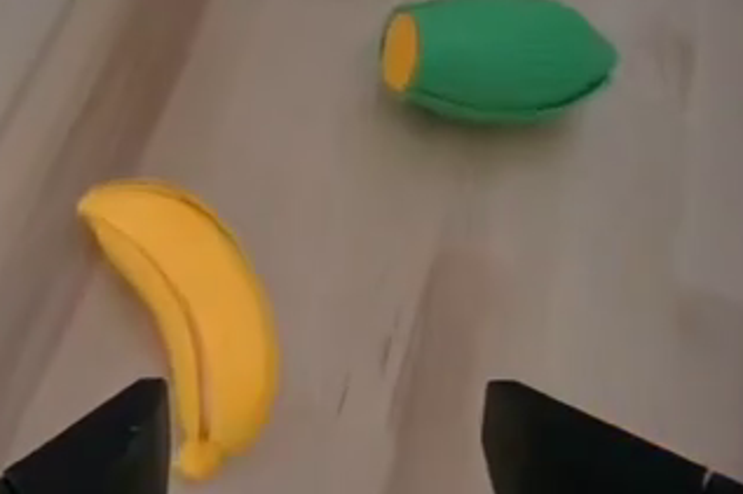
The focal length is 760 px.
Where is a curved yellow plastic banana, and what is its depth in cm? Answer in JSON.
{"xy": [165, 237], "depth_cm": 22.7}
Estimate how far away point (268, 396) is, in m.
0.222
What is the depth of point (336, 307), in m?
0.261
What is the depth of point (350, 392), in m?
0.250
